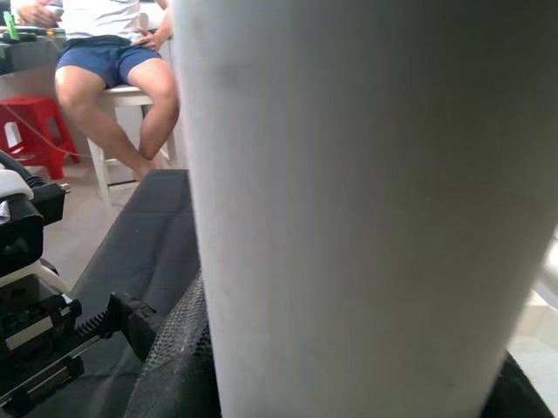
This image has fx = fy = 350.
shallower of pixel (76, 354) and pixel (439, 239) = Pixel (439, 239).
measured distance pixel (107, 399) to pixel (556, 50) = 0.286 m.
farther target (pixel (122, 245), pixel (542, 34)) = Pixel (122, 245).
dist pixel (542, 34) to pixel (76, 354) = 0.247 m.
